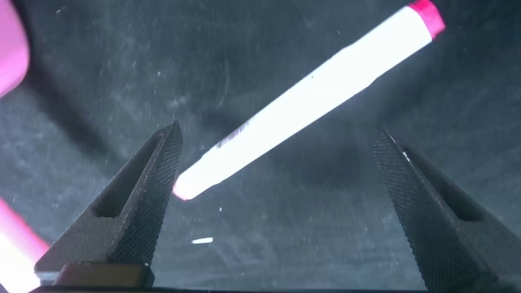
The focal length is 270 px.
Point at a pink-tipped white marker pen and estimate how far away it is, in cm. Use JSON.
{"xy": [408, 31], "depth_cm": 9.4}
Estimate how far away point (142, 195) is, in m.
0.08
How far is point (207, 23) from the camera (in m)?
0.10
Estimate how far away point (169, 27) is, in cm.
10.6
